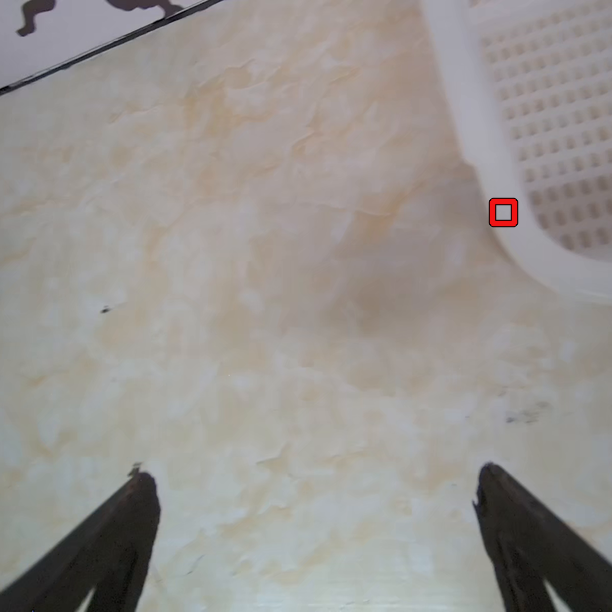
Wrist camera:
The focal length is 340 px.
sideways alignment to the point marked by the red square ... Right 0.07 m
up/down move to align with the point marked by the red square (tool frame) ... Up 0.05 m
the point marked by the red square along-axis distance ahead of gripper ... 0.07 m
